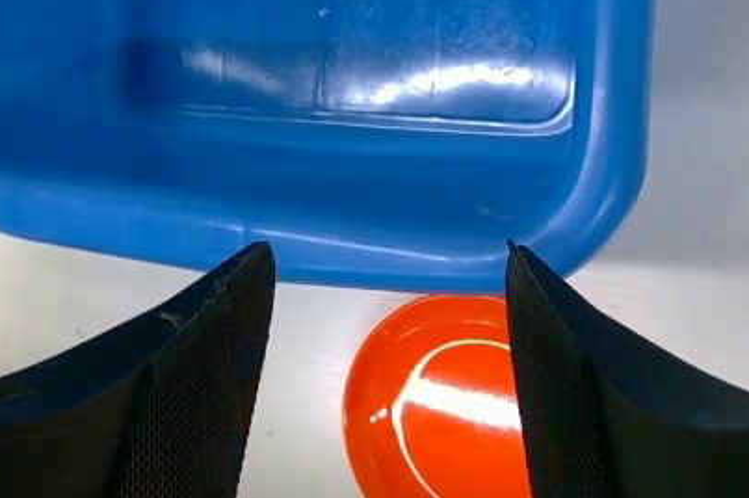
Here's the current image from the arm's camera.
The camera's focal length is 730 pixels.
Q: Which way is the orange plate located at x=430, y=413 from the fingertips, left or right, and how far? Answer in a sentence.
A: My estimate is 1.3 cm to the right.
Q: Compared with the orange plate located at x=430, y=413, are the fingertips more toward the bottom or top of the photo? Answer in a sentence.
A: The fingertips are nearer the top of the photo than the orange plate located at x=430, y=413.
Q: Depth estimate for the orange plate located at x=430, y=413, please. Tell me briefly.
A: Looks like 38.4 cm.
